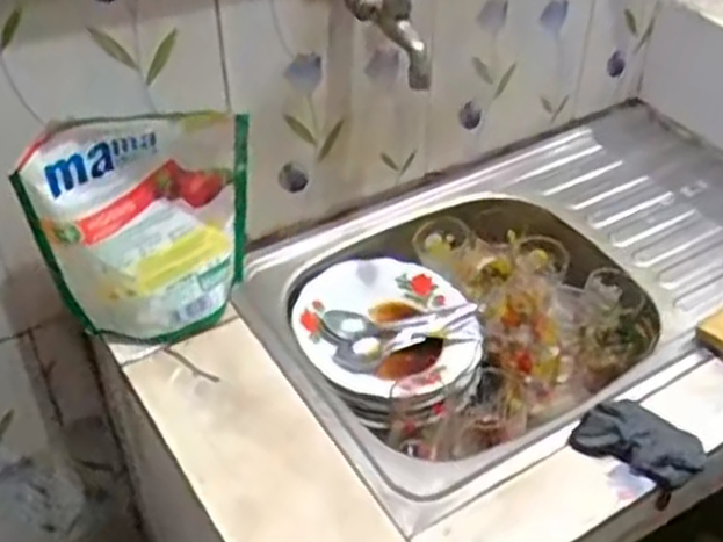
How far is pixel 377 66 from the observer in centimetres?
99.7

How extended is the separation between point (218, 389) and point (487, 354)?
31.2 cm

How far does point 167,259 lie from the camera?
91.8cm

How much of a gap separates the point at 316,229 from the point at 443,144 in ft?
0.641

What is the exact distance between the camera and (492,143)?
1.162 metres

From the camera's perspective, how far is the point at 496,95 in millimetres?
1125

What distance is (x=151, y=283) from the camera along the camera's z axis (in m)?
0.918

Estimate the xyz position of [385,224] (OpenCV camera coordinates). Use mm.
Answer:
(30, -55, 1096)

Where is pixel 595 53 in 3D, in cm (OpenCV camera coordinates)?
(30.3, -28.0, 117.2)

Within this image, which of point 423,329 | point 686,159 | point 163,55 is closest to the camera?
point 163,55

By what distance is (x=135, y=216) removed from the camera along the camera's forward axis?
2.886 ft

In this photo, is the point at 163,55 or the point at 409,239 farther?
the point at 409,239

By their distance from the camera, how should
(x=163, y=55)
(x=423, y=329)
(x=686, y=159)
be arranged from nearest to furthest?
(x=163, y=55)
(x=423, y=329)
(x=686, y=159)

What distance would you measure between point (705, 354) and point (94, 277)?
0.614 metres

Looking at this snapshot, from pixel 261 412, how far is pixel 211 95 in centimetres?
31.0

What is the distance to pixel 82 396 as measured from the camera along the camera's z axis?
108.7 cm

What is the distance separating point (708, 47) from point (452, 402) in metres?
0.579

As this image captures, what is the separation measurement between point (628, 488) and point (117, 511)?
69.6 centimetres

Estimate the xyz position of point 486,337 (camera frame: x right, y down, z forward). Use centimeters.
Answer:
(14.3, 7.5, 104.7)

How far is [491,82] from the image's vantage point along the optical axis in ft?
3.634

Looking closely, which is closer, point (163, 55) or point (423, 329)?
point (163, 55)

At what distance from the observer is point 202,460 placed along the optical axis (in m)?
0.855

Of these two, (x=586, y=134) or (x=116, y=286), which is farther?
(x=586, y=134)
